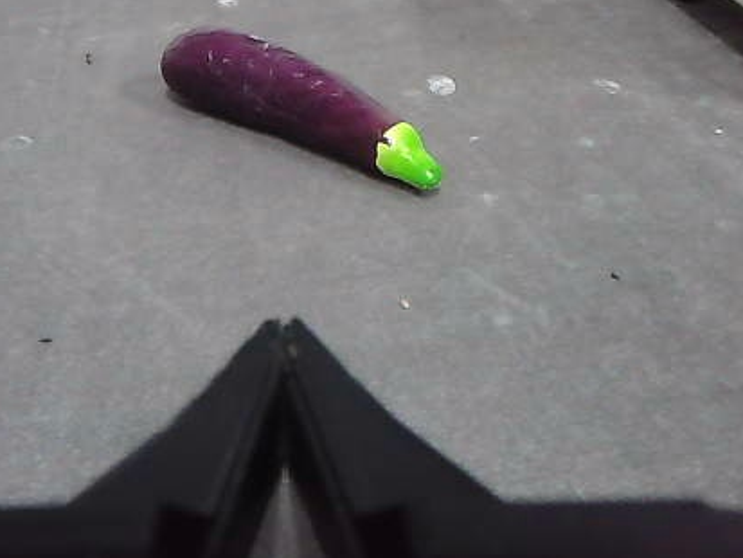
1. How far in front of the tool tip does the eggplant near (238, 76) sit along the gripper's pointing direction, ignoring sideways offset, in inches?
11.4 inches.
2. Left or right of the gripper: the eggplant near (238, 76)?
Left.
